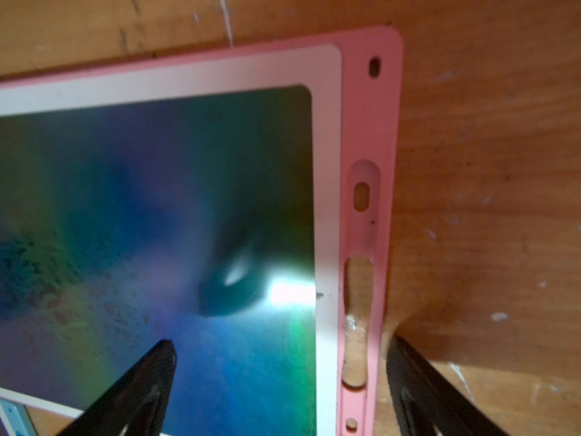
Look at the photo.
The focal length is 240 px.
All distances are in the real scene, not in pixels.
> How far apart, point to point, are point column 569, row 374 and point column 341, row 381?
7.8 centimetres.
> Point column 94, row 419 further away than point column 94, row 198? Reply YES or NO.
NO.
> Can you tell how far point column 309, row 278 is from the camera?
9.5 centimetres.
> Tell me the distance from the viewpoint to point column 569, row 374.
8.7 centimetres.
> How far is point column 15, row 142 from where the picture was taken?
10.2 centimetres.
